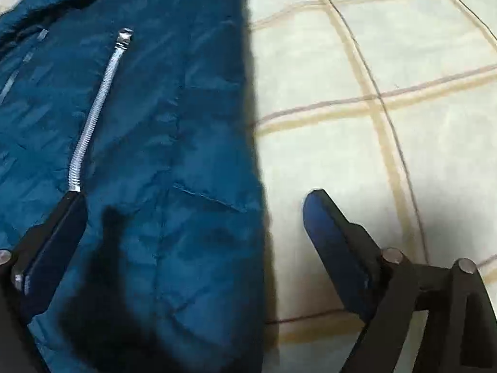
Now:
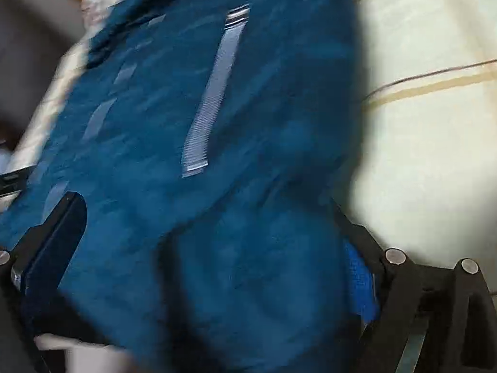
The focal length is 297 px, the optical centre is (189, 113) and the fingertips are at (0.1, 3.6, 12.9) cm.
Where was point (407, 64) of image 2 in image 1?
[293, 95]
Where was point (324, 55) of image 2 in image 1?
[214, 83]
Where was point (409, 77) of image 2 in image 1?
[293, 108]
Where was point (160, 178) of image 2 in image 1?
[37, 202]
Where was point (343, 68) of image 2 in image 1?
[232, 97]
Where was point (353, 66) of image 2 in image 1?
[241, 95]
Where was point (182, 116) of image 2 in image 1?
[63, 137]
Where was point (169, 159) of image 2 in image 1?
[48, 182]
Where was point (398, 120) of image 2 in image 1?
[280, 148]
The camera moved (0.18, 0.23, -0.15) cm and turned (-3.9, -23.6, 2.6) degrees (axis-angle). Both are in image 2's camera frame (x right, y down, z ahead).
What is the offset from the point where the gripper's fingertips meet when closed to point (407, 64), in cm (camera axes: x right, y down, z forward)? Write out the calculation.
Same point in image 1: (293, 95)
Lens distortion: too large to triangulate
Depth ≈ 12.3 cm
Right of the camera ≈ 11.4 cm
Down from the camera ≈ -2.6 cm
Offset = (right, down, depth) - fingertips = (11.4, -2.6, 12.3) - (0.1, 3.6, 12.9) = (11.3, -6.2, -0.6) cm
Between the fingers? no
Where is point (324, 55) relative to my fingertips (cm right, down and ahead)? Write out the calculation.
Same point in image 1: (214, 83)
Lens distortion: too large to triangulate
Depth ≈ 14.6 cm
Right of the camera ≈ 7.3 cm
Down from the camera ≈ -3.1 cm
Offset = (right, down, depth) - fingertips = (7.3, -3.1, 14.6) - (0.1, 3.6, 12.9) = (7.2, -6.7, 1.7) cm
Between the fingers? no
